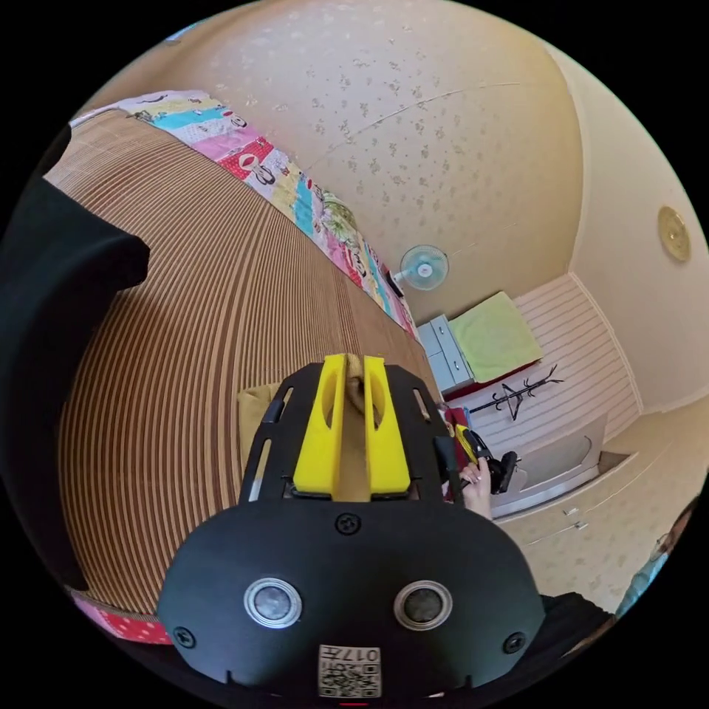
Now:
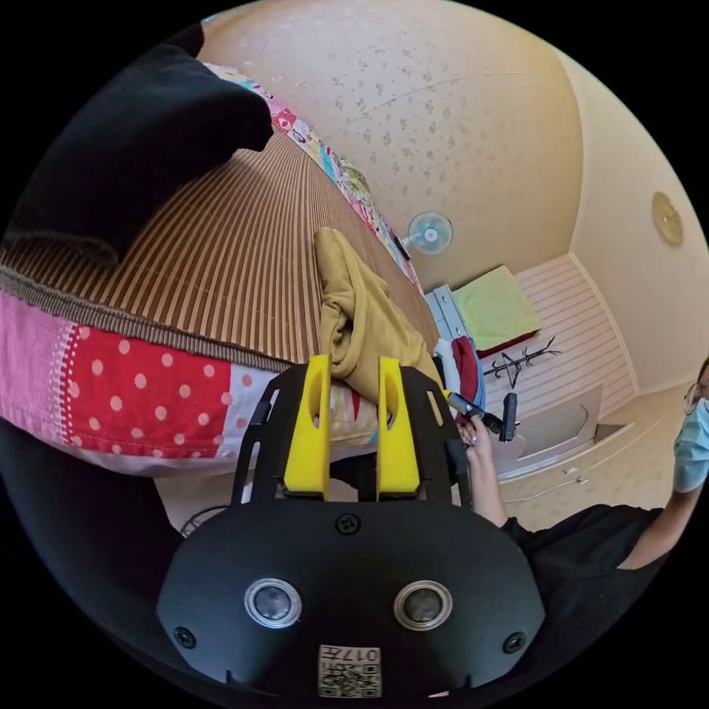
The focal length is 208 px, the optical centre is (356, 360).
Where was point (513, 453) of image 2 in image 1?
[515, 486]
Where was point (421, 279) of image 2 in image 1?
[415, 314]
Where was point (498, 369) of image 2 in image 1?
[499, 401]
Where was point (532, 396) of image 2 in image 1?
[533, 426]
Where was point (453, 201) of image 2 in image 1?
[447, 230]
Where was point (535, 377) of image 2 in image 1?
[537, 406]
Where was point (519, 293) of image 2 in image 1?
[519, 320]
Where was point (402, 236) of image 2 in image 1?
[395, 271]
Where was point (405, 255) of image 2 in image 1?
[397, 292]
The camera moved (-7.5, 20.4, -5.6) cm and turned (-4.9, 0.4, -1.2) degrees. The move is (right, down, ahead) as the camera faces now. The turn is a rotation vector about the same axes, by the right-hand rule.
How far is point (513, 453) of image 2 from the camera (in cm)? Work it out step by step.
Match in image 1: (515, 486)
Lens distortion: too large to triangulate
Estimated depth ~ 163.4 cm
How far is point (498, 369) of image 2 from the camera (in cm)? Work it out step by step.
Match in image 1: (499, 401)
Lens distortion: too large to triangulate
Estimated depth ~ 192.4 cm
